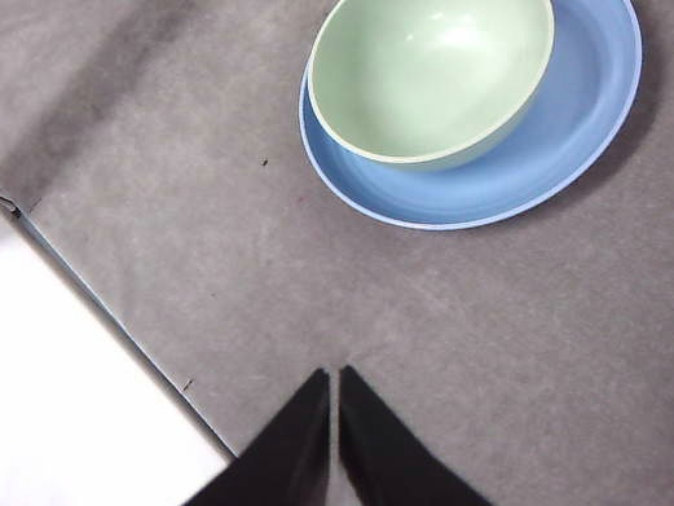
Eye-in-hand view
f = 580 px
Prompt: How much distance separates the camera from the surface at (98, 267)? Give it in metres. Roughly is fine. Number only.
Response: 0.43

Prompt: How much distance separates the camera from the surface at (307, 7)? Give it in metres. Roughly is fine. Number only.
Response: 0.44

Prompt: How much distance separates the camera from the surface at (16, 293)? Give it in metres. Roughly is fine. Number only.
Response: 0.46

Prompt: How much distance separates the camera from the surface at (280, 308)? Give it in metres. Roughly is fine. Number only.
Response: 0.37

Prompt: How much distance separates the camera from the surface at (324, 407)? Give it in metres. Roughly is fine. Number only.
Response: 0.10

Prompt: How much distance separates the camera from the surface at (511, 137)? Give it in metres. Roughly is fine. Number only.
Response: 0.35

